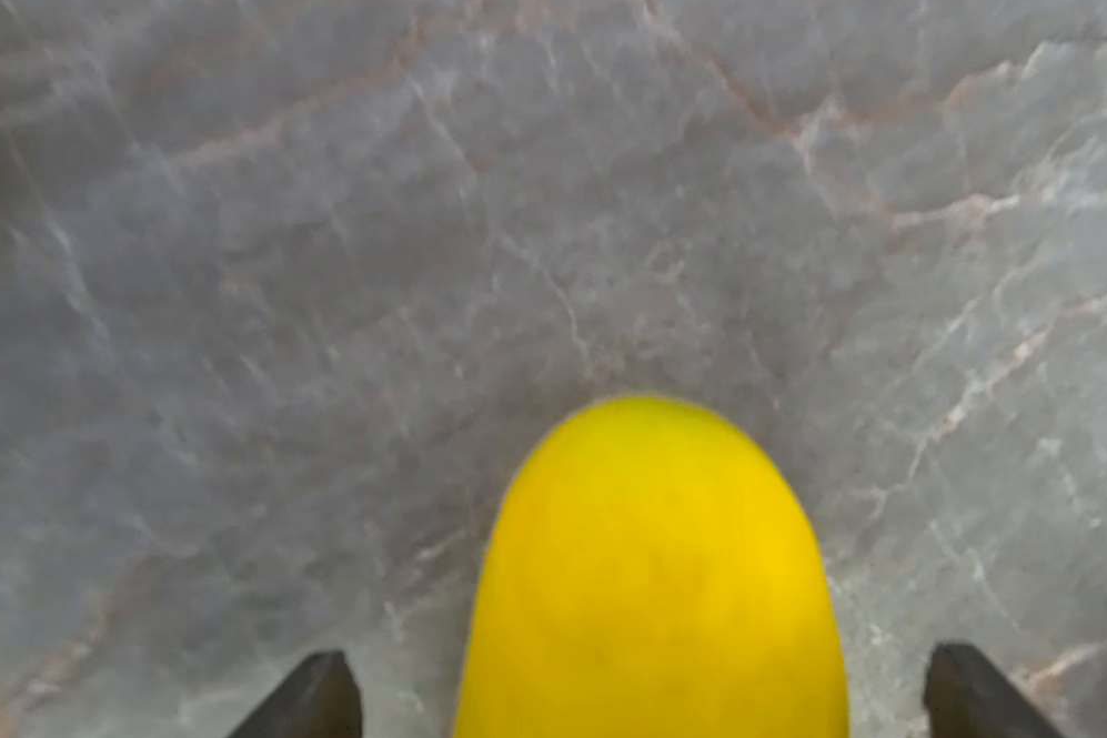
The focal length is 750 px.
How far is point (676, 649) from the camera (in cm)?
7.7
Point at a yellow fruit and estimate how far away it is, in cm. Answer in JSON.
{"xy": [653, 705], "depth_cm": 7.6}
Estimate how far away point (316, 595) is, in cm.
11.7
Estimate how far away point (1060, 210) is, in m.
0.134
